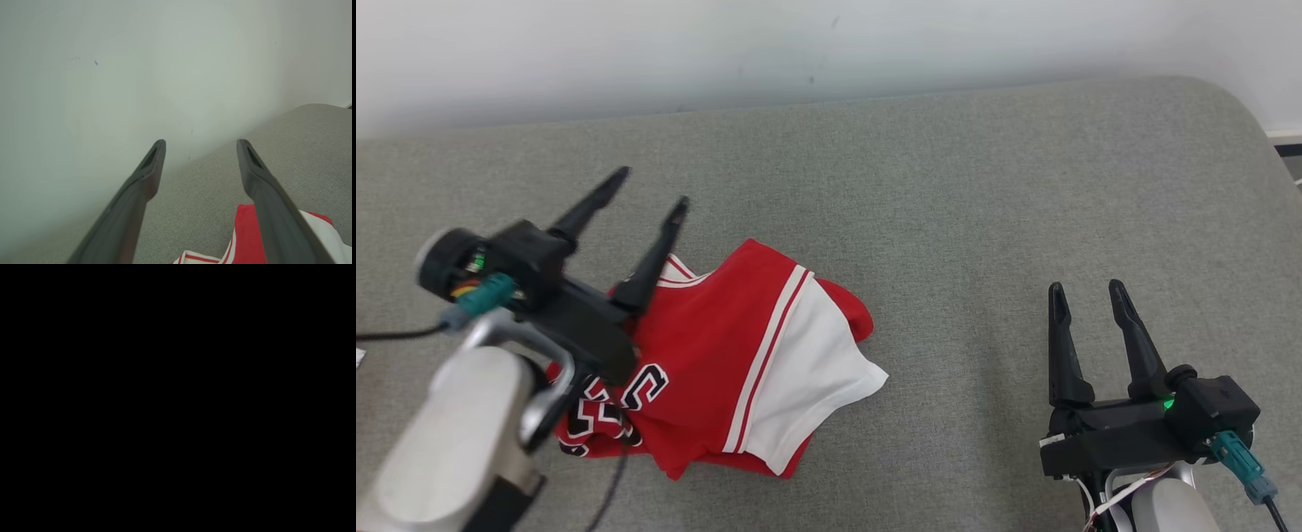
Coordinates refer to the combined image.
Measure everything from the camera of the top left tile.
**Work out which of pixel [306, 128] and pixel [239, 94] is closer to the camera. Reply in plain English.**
Pixel [306, 128] is closest.

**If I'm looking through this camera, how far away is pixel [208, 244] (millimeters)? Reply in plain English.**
Depth: 225 millimeters.

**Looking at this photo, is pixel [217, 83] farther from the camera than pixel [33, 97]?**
yes

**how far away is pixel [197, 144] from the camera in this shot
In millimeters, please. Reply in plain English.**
Roughly 550 millimeters from the viewpoint.

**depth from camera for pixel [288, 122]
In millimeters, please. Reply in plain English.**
About 467 millimeters.

